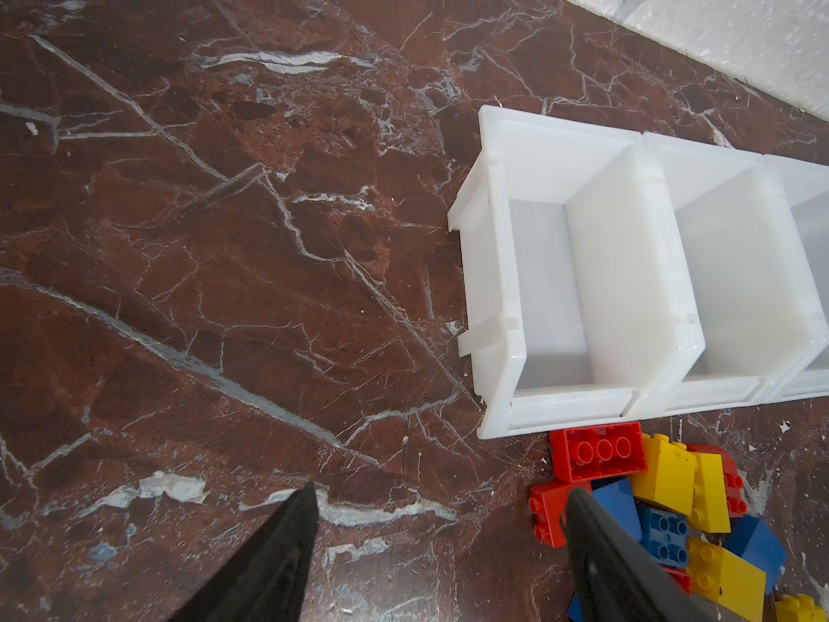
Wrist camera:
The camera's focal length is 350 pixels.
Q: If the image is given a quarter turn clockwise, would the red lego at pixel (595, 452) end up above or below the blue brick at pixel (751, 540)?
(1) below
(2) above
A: (2) above
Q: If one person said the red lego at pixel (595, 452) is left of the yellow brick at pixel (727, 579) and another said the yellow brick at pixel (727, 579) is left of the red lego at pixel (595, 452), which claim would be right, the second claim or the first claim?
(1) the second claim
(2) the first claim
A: (2) the first claim
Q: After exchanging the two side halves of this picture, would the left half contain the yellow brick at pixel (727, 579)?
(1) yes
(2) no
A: (1) yes
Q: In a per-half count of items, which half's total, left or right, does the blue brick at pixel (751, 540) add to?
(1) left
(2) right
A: (2) right
